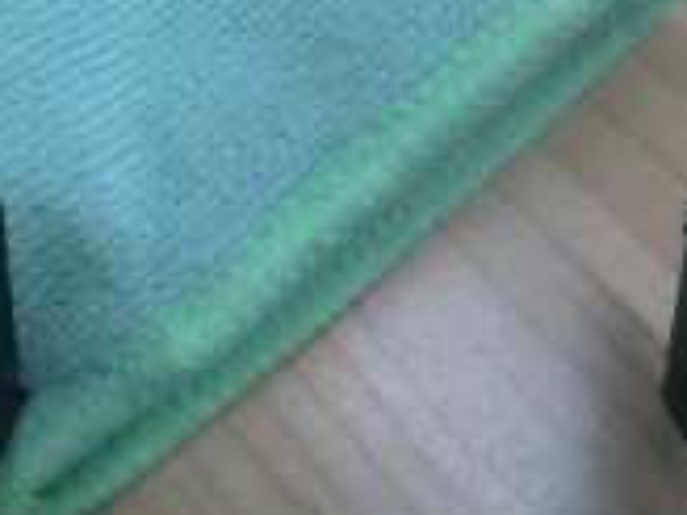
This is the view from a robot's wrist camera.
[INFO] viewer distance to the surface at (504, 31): 10.8 cm.
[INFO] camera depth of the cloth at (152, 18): 10.2 cm.
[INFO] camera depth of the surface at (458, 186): 11.9 cm.
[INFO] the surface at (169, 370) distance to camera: 10.0 cm.
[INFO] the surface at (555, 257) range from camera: 11.9 cm.
